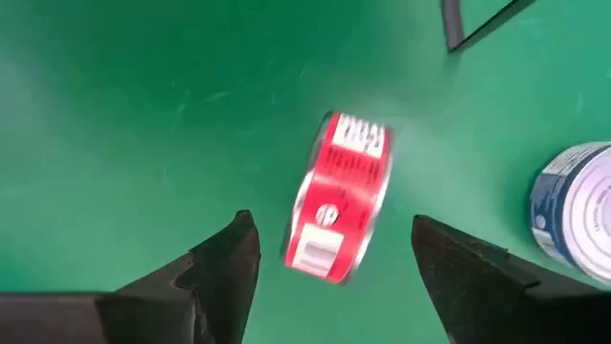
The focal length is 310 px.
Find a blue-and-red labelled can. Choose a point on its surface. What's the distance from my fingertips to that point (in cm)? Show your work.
Where the fingertips would meet: pixel (338, 226), depth ~ 10.9 cm
Blue-and-red labelled can: pixel (569, 214), depth ~ 17.3 cm
Ahead = object depth - fingertip depth = 17.3 - 10.9 = 6.4 cm
Right of the fingertips ~ 13.6 cm
Down from the fingertips ~ 0.4 cm
Distance = sqrt(ahead**2 + right**2 + down**2) = sqrt(6.4**2 + 13.6**2 + 0.4**2) = 15.0 cm
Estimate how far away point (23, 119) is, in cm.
21.5
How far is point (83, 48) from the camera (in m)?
0.208
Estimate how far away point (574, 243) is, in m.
0.172
